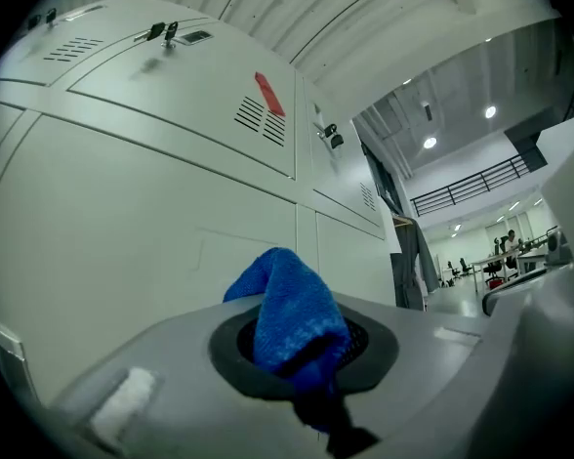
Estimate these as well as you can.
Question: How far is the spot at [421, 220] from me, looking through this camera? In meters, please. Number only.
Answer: 4.50

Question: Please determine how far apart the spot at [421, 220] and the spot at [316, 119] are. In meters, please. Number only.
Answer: 6.71

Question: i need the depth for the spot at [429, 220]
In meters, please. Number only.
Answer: 4.23

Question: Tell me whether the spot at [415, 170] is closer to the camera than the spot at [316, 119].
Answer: No.

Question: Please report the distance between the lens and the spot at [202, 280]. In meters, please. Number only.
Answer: 0.08

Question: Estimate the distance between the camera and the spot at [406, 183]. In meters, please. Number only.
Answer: 4.94

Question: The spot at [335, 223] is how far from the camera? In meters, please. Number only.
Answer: 0.19

